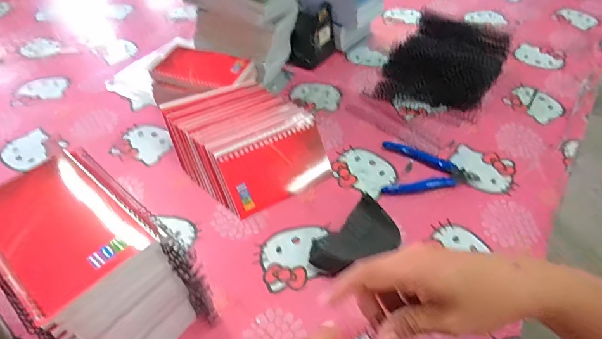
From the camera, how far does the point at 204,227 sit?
0.44 meters

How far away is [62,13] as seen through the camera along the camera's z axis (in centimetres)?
78.4

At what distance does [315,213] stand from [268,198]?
2.33 inches

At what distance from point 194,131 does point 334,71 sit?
29.4 cm

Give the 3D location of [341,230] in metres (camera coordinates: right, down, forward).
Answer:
(0.045, 0.068, 0.425)

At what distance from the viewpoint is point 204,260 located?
1.338 feet

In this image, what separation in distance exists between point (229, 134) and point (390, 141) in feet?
0.73

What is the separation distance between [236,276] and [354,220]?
141 millimetres

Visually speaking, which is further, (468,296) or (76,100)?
(76,100)

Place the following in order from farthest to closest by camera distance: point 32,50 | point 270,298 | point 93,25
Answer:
point 93,25 > point 32,50 > point 270,298

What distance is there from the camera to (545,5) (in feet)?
2.75

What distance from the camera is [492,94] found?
59.3 centimetres

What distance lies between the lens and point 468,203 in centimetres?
46.5

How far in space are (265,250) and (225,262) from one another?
1.74 inches

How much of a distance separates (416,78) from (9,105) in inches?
25.05

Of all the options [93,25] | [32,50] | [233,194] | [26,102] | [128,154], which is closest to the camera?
[233,194]

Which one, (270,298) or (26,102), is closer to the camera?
(270,298)

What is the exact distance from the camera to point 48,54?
2.254ft

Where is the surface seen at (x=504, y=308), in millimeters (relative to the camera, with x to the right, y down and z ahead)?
(132, 90, 251)

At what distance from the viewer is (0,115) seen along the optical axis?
57.2cm

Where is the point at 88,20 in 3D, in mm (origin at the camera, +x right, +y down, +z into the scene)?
(-438, -306, 773)

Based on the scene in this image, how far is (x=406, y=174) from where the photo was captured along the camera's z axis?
48.9 centimetres
